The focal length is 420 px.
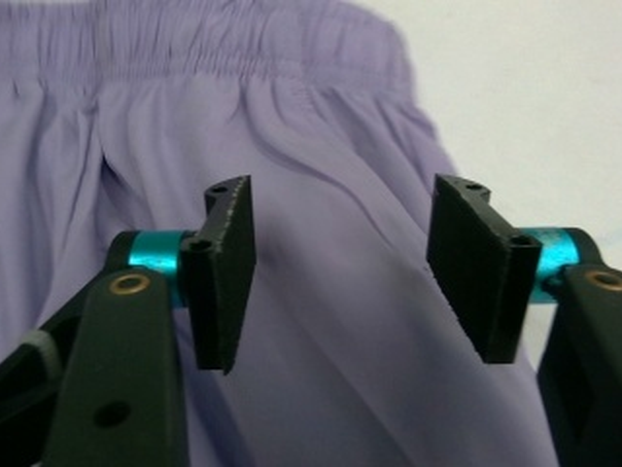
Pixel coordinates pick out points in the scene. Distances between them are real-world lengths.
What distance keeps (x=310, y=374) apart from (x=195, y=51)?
160 millimetres

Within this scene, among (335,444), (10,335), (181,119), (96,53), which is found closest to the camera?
(335,444)

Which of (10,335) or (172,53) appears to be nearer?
(10,335)

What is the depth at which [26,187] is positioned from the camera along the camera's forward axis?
17.0cm

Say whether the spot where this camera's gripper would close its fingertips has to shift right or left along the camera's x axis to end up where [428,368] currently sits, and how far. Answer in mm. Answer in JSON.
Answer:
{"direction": "right", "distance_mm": 23}

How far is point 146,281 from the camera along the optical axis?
74mm

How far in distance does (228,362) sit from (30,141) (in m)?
0.16

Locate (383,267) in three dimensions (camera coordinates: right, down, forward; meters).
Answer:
(0.022, 0.010, 0.129)

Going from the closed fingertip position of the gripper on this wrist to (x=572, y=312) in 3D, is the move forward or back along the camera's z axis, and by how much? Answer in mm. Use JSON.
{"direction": "back", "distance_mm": 44}

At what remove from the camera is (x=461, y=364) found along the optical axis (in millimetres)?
111

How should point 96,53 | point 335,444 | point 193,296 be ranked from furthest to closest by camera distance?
point 96,53, point 335,444, point 193,296

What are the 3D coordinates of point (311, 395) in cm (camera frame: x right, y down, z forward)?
(0.0, 4.2, 11.0)

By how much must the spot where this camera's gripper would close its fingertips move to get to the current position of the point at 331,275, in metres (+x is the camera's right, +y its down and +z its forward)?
(-0.002, 0.006, 0.017)

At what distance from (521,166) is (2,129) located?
21.9 cm

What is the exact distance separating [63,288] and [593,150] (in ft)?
0.64

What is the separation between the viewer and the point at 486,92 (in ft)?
0.58

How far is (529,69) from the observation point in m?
0.18

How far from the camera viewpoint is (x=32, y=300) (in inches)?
5.57

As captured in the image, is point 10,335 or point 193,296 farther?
point 10,335

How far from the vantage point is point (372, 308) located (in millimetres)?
124

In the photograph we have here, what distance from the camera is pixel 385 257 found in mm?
131

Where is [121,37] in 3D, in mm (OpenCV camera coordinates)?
(-92, -95, 203)

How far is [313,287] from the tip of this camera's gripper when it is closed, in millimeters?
21

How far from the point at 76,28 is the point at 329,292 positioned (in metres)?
0.19

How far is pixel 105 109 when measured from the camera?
0.19 m

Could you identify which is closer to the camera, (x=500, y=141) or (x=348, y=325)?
(x=348, y=325)

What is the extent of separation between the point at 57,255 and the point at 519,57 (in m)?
0.20
